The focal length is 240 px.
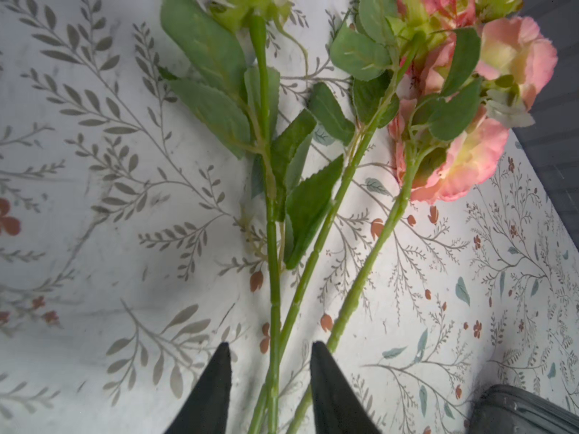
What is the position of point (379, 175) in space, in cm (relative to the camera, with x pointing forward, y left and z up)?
(19.0, -6.7, 2.9)

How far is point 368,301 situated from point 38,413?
0.177 meters

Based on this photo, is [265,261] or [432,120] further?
[432,120]

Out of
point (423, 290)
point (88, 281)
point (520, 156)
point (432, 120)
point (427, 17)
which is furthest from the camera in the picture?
point (520, 156)

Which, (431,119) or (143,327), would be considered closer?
(143,327)

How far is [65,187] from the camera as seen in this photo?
9.0 centimetres

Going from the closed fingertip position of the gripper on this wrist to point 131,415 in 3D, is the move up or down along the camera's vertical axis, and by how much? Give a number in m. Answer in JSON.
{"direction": "down", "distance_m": 0.028}

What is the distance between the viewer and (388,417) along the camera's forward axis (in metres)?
0.183

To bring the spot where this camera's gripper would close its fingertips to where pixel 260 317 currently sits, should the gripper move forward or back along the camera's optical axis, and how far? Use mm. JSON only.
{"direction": "forward", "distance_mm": 38}

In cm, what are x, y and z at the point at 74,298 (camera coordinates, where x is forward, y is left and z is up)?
(9.0, 8.5, -3.0)

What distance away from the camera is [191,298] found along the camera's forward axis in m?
0.113

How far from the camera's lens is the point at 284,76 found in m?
0.147

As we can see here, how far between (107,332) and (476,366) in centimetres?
31.8

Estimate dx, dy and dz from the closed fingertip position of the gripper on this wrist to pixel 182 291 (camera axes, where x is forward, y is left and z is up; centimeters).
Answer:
(1.8, 4.2, 1.8)

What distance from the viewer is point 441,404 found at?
0.220m

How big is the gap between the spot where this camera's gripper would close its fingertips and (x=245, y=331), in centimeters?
3.8

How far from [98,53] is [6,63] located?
3.1 centimetres

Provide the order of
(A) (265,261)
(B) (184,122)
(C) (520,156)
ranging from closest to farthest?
(B) (184,122), (A) (265,261), (C) (520,156)

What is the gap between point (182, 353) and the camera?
0.361ft

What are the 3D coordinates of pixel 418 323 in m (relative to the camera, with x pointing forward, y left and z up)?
(0.208, -0.104, -0.081)

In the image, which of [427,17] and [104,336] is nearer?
[104,336]

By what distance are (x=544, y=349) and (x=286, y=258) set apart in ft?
1.433

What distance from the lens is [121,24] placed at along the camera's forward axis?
0.335ft

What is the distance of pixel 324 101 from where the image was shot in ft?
0.499

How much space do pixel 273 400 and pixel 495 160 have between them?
0.190 meters

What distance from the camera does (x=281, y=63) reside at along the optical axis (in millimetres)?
147

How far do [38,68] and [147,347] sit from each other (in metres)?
0.115
